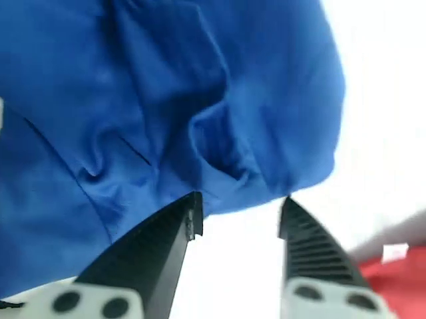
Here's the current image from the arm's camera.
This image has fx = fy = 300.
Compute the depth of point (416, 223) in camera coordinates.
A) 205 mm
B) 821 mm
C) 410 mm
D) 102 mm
A)
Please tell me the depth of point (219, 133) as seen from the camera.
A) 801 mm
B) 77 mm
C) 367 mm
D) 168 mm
D)
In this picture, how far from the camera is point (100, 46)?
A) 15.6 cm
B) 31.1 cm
A)
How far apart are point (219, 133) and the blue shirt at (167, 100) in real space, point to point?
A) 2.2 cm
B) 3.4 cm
B)
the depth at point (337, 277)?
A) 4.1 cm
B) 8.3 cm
B)
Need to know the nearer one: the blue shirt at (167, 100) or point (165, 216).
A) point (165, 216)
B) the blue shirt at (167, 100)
A)
